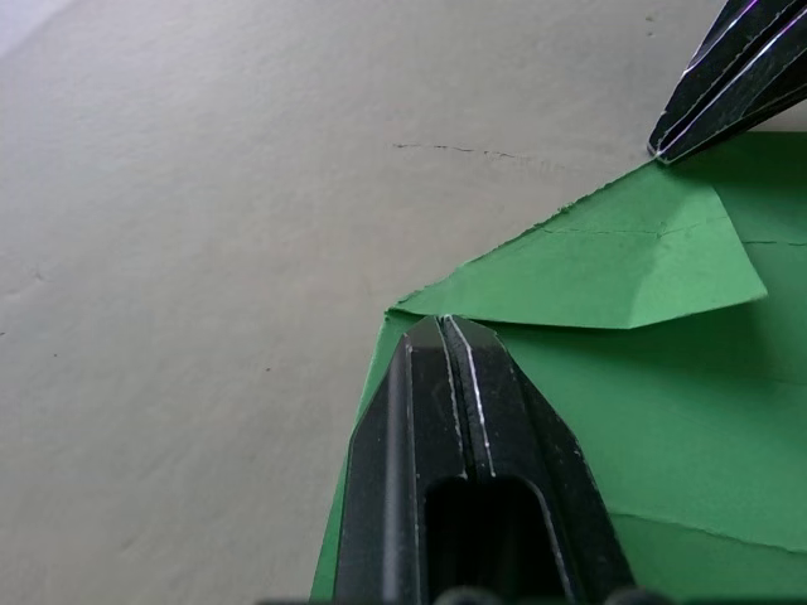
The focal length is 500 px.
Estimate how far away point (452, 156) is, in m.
0.140
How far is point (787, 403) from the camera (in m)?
0.093
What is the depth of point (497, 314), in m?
0.105
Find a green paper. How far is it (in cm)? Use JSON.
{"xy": [648, 251], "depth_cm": 11.2}
